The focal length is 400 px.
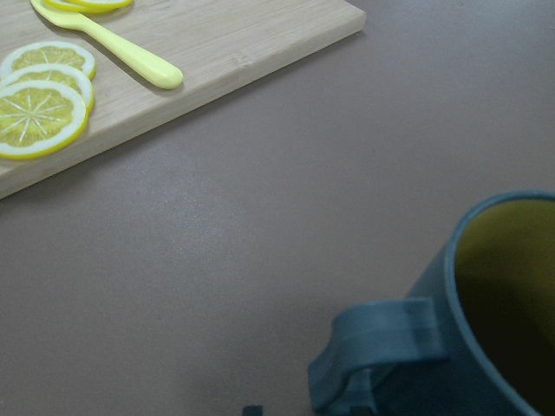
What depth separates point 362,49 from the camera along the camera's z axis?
0.354 metres

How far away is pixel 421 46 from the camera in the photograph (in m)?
0.369

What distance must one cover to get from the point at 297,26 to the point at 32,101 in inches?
8.24

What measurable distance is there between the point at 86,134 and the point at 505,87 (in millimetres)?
329

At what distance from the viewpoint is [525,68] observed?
0.366m

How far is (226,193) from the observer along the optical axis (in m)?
0.240

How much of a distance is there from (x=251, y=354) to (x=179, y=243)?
0.070 meters

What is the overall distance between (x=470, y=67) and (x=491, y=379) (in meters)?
0.334

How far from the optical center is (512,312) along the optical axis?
0.575ft

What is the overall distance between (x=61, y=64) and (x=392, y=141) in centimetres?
22.8

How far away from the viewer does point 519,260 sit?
0.158 m

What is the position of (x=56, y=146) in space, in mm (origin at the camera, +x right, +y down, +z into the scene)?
(-120, -34, 218)

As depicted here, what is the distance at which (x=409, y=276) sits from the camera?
220 millimetres

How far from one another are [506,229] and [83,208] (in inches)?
8.08

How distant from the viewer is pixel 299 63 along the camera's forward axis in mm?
330

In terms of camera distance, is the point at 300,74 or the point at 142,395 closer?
the point at 142,395

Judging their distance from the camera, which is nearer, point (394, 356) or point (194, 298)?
point (394, 356)

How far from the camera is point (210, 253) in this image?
215 mm

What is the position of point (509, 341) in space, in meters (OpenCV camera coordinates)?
(0.104, 0.059, 0.180)

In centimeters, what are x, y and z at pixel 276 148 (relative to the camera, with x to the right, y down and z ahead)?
(-0.1, -4.1, 26.8)

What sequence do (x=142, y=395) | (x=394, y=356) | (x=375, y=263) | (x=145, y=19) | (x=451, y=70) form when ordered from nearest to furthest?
(x=394, y=356)
(x=142, y=395)
(x=375, y=263)
(x=145, y=19)
(x=451, y=70)

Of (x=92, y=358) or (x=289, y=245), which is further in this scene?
(x=289, y=245)

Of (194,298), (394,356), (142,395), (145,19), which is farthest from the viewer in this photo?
(145,19)
